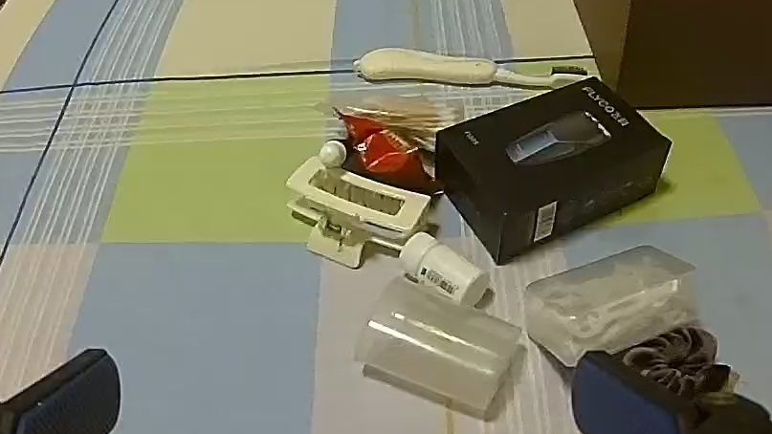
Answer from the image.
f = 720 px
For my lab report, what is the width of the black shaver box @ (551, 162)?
I'd say 8.8 centimetres.
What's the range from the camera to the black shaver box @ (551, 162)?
Around 40.9 centimetres.
